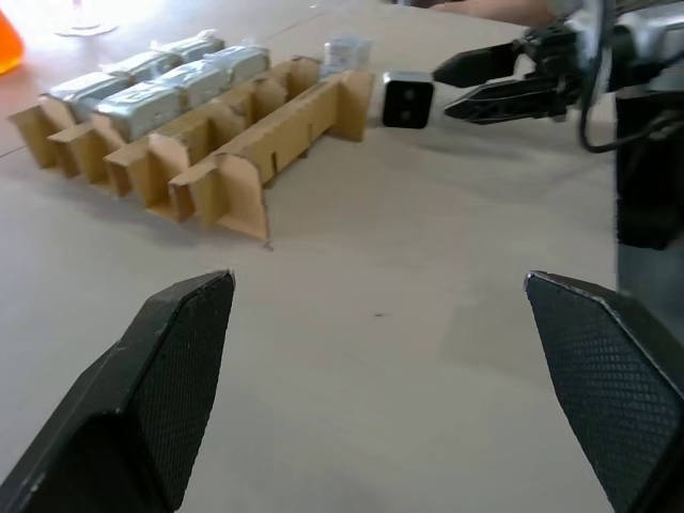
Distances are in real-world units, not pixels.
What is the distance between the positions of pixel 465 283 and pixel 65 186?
0.246 m

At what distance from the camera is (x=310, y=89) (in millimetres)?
307

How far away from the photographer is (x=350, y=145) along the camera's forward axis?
321 millimetres

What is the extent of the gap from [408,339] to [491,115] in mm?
207

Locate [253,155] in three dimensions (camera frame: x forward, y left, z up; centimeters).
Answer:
(24.3, 5.2, 6.0)

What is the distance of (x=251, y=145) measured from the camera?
239mm

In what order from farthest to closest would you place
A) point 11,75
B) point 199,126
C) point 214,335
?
point 11,75 → point 199,126 → point 214,335

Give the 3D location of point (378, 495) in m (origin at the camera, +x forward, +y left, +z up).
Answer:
(0.139, -0.011, -0.077)

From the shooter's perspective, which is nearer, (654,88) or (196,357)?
(196,357)

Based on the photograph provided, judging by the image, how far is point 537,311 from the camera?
0.096 metres

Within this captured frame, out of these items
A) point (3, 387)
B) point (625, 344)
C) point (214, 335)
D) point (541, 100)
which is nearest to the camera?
point (625, 344)

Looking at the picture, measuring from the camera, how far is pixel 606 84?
297mm

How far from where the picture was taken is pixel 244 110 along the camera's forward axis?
291mm

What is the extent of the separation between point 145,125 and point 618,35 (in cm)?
31.5

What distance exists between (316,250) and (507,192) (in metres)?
0.139

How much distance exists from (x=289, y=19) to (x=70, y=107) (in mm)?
376

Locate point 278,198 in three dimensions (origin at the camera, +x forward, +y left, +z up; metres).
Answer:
(0.264, 0.041, 0.039)

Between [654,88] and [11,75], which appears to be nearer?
[654,88]

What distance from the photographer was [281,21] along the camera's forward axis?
1.752 feet

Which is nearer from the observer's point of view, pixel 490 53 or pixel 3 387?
pixel 3 387

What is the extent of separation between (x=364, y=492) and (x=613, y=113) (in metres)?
0.386

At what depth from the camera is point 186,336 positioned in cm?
7.4

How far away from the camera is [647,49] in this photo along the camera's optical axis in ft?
0.927
